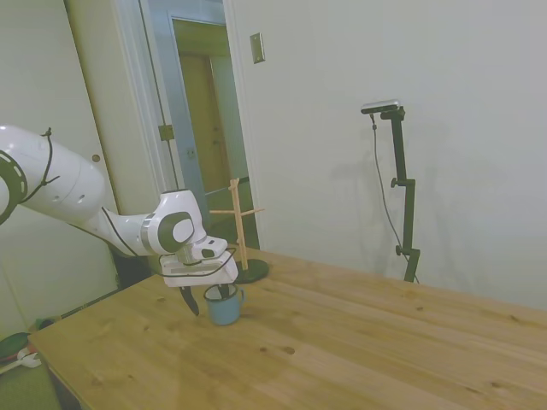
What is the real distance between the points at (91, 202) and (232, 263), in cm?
38.1
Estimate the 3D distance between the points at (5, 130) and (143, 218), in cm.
32.3
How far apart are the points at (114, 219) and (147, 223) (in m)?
0.077
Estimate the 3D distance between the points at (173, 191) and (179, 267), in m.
0.208
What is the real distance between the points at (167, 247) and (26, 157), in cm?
31.8
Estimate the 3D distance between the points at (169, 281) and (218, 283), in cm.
13.7
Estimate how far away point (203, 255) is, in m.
0.813
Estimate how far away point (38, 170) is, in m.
0.472
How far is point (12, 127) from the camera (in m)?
0.468
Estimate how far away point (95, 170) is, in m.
0.558
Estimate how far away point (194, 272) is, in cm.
85.5
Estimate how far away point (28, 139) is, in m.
0.470
